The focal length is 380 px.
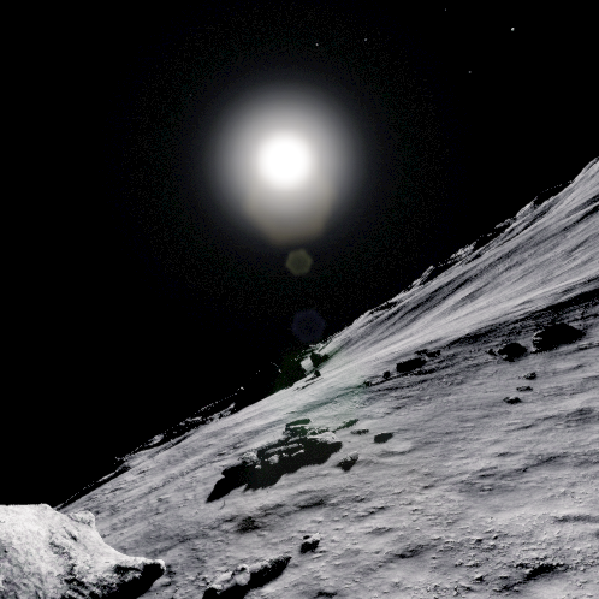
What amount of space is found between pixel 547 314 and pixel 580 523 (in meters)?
23.1

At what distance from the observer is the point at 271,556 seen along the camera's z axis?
8.91m

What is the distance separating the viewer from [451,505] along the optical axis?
27.9 feet

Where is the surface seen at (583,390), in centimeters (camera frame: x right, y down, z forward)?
(964, 308, 1299)

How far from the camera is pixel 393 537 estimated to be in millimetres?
8039

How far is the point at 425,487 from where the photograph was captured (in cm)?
984

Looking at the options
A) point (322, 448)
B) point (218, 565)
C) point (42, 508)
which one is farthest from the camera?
point (322, 448)

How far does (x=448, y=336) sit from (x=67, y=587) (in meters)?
29.7

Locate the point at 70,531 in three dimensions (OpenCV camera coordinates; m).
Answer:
(-4.93, 4.99, 8.47)

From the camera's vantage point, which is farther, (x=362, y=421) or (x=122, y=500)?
(x=122, y=500)

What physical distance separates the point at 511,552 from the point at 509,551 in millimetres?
51

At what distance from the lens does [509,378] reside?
56.1ft

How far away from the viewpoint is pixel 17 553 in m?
6.88

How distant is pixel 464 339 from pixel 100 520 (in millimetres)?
24810

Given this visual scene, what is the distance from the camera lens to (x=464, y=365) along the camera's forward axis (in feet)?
71.9

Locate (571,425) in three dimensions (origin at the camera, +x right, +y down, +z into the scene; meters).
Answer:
(7.59, 3.50, 10.71)

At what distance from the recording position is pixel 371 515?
930 centimetres

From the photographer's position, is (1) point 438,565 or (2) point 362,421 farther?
(2) point 362,421

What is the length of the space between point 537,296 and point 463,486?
30194 mm

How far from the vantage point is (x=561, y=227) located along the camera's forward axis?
7797 centimetres

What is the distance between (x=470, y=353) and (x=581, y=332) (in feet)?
19.5

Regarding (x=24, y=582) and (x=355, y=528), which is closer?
(x=24, y=582)

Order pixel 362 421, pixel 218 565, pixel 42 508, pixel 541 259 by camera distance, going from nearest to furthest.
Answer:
1. pixel 42 508
2. pixel 218 565
3. pixel 362 421
4. pixel 541 259
